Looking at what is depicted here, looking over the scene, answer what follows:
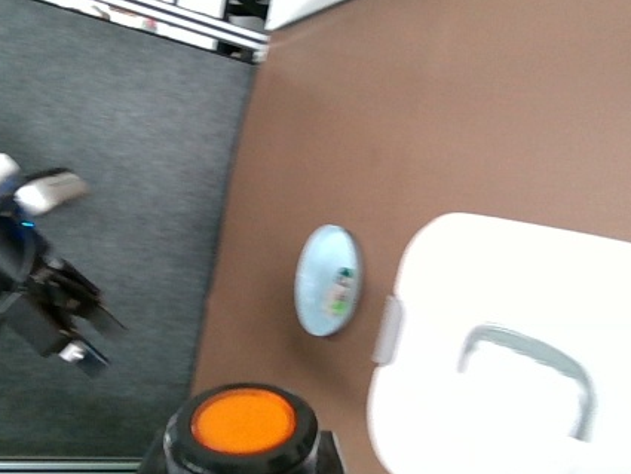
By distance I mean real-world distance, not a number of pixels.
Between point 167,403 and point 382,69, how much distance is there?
1.13m

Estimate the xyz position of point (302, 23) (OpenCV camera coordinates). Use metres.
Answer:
(-0.031, -0.471, 1.280)

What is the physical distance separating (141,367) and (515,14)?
50.82 inches

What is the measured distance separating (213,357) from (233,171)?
0.49 metres

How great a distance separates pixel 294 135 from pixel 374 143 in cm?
32.5

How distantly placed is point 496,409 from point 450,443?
0.176 feet

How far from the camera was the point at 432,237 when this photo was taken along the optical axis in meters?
0.50

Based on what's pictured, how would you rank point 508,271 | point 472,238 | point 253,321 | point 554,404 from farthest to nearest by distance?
point 253,321 → point 472,238 → point 508,271 → point 554,404

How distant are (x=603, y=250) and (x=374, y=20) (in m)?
0.73

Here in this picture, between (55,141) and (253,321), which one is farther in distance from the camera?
(55,141)

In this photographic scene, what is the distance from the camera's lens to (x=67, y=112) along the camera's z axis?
138.6 centimetres

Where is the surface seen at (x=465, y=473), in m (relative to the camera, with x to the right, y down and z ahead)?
(0.111, 0.175, 0.423)

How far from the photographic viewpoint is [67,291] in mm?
526

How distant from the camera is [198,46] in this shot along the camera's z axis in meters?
1.47

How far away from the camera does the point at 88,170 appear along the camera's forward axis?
1.43 metres

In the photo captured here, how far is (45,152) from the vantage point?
138.3cm

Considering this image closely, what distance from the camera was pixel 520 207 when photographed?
2.069 feet

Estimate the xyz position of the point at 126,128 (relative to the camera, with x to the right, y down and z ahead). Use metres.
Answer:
(-0.479, -0.274, 1.445)

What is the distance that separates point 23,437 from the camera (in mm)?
1469

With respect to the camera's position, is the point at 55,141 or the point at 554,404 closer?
the point at 554,404

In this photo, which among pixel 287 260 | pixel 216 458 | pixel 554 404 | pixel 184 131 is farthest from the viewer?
pixel 184 131

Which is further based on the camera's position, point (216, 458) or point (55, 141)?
point (55, 141)

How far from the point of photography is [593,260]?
1.195 ft
